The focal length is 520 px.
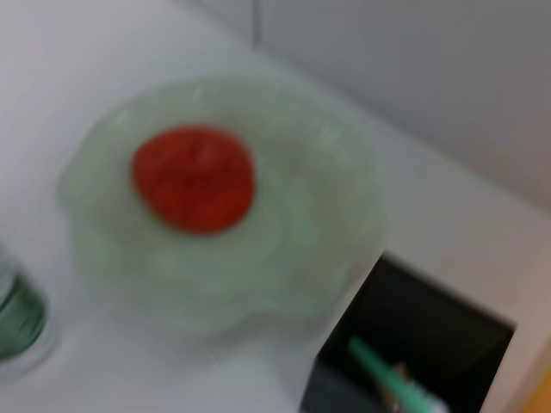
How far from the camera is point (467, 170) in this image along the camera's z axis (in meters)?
0.442

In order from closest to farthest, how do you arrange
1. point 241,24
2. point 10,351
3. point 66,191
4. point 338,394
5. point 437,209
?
point 338,394 < point 10,351 < point 66,191 < point 437,209 < point 241,24

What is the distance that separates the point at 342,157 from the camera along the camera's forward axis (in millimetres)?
435

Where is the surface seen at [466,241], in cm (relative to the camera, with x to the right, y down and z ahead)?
(14.2, 2.6, 40.2)

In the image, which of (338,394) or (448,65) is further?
(448,65)

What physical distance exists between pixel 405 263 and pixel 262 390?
0.457 feet

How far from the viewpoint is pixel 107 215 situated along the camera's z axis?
0.366 m

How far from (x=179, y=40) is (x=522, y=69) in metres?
0.317

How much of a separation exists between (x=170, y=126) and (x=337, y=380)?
234 millimetres

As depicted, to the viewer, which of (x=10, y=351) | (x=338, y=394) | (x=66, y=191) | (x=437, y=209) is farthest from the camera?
(x=437, y=209)

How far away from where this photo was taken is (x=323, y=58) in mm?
463

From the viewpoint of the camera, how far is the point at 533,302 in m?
0.376

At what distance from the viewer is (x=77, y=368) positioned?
13.14 inches

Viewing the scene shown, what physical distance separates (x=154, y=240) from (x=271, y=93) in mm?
161

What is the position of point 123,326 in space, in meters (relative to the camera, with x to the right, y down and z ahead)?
(-0.105, 0.079, 0.350)

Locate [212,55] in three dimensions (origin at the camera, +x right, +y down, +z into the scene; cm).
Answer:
(-6.7, -14.8, 50.7)

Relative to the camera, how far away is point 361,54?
0.434 meters

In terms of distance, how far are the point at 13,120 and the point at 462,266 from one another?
1.270ft

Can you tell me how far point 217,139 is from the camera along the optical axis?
0.377 metres

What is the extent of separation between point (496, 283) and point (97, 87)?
375mm

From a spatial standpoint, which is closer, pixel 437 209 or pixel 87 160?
pixel 87 160

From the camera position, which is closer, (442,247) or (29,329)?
(29,329)

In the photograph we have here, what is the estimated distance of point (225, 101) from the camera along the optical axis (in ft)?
1.341
